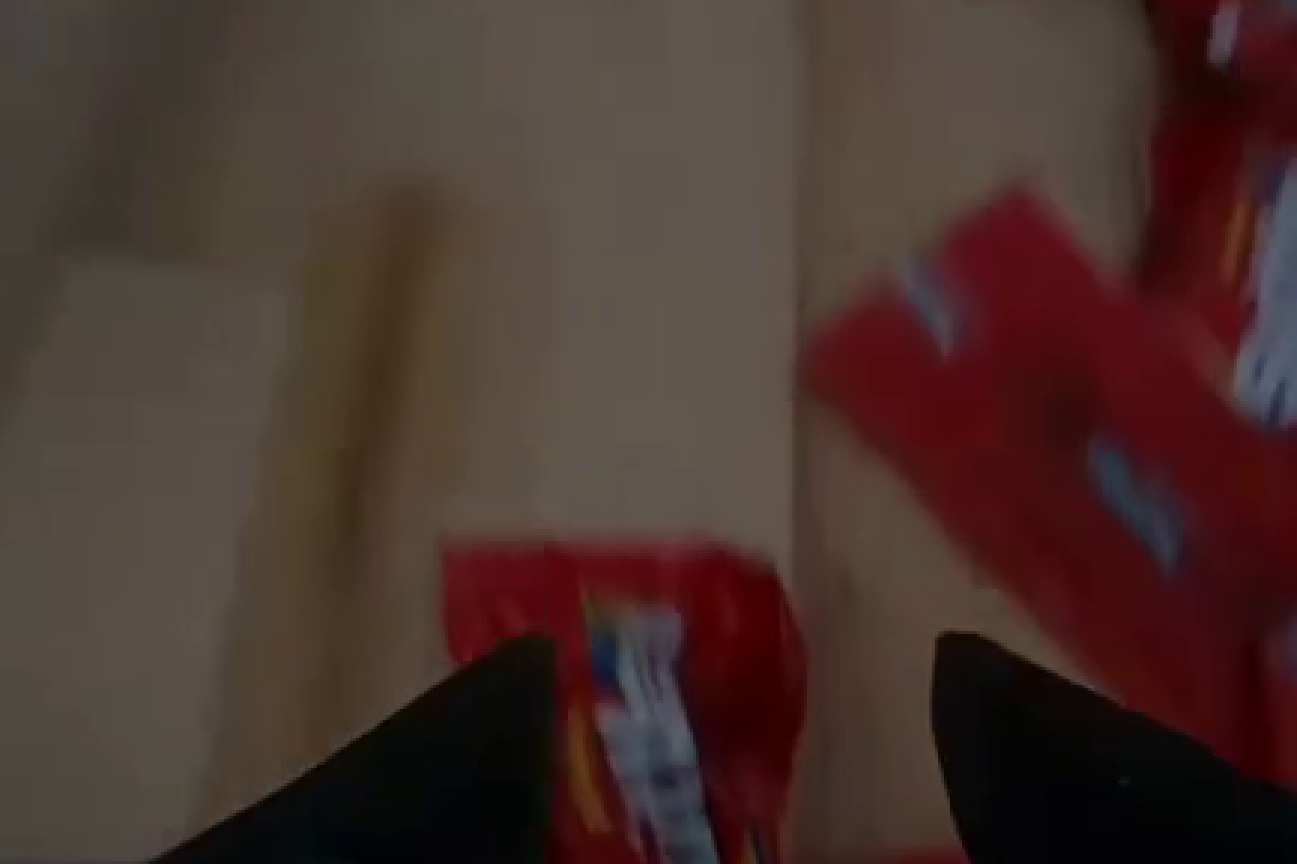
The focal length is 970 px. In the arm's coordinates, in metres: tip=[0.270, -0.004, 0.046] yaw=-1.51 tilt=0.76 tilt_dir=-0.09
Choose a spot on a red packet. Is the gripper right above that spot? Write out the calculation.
Red packet: pixel (664, 790)
Where the gripper would land: (707, 739)
Gap right in the image ≈ -0.006 m
Gap up in the image ≈ -0.008 m
Image right, in the arm's axes = (cos(yaw), sin(yaw)) = (cos(-1.51), sin(-1.51)) = (0.061, -0.998)
Image up, in the arm's axes = (-sin(yaw), cos(yaw)) = (0.998, 0.061)
Move = gap right × image right + gap up × image up = -0.006 × (0.061, -0.998) + (-0.008) × (0.998, 0.061) = (-0.008, 0.006) m
New position = tip + move = (0.270, -0.004) + (-0.008, 0.006) = (0.262, 0.002) m
Length of the move = √((-0.008)² + 0.006²) = 0.010 m
Lined up (within 0.02 m)? 0.010 < 0.02, so yes
